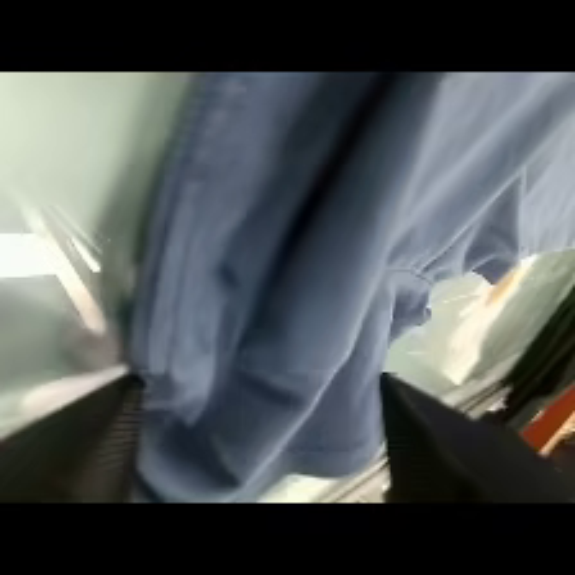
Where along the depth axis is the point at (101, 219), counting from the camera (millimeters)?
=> Roughly 137 millimeters
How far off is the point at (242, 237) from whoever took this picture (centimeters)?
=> Roughly 18.0 centimeters
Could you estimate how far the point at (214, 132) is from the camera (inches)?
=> Roughly 5.7 inches
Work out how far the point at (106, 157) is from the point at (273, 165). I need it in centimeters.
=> Roughly 5.5 centimeters
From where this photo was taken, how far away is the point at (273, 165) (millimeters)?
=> Roughly 168 millimeters
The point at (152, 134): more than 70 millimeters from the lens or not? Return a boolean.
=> True
